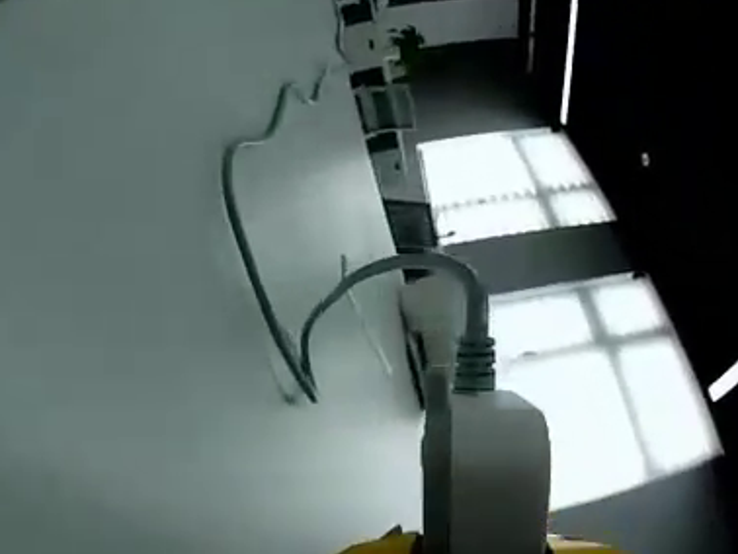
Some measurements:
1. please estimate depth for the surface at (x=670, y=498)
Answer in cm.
184.5
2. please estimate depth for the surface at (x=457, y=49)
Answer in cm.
576.3
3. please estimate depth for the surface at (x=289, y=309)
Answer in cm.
27.1
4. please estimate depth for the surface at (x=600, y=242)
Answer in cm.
313.3
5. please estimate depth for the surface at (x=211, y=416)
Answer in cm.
14.7
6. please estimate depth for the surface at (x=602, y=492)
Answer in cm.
203.5
